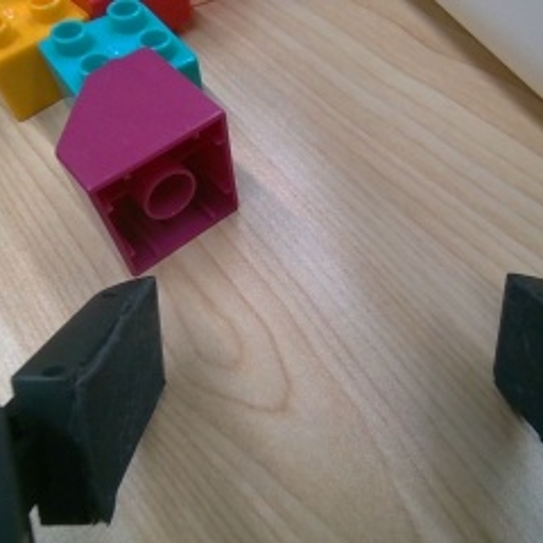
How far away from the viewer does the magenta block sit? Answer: 3.7 in
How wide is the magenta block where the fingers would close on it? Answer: 1.2 in
